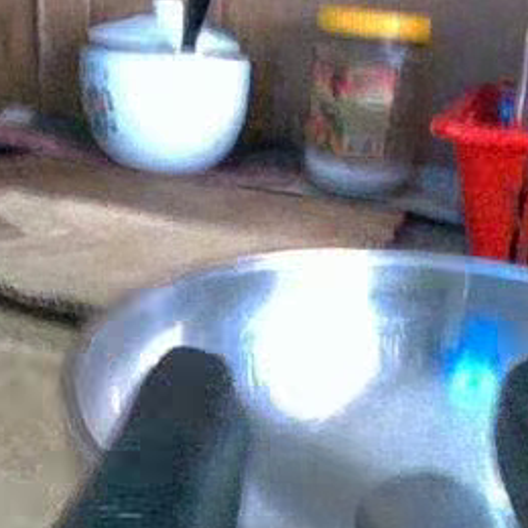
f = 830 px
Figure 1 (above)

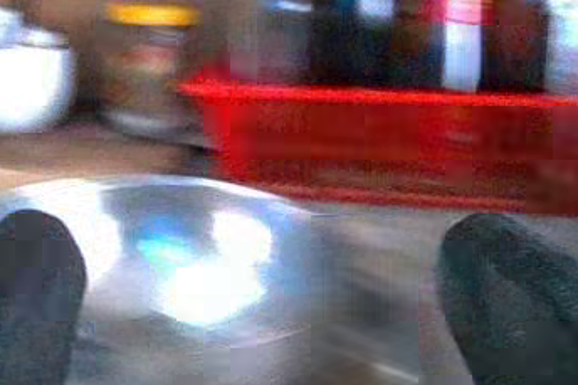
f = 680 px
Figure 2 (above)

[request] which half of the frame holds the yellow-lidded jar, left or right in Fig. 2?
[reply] left
